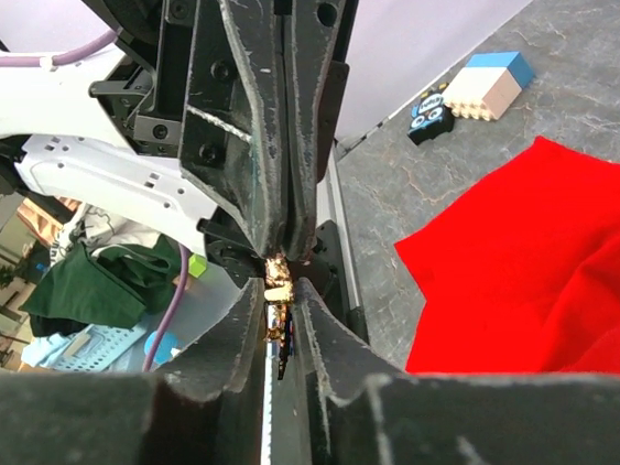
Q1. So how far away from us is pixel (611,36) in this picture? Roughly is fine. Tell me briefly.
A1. Its depth is about 433 mm.

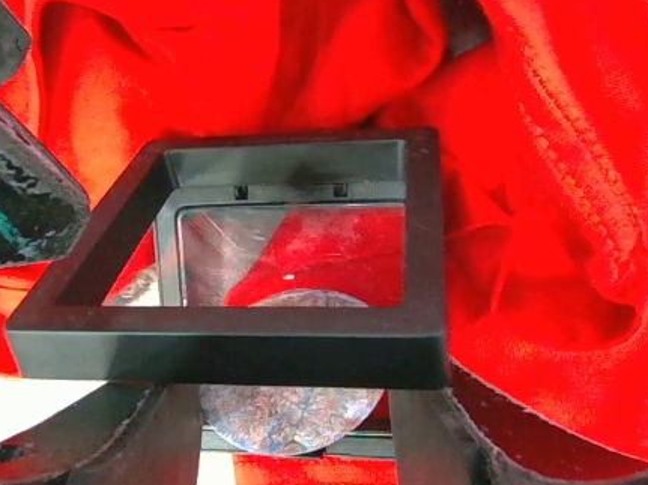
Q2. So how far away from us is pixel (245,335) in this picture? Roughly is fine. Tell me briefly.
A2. Its depth is about 93 mm.

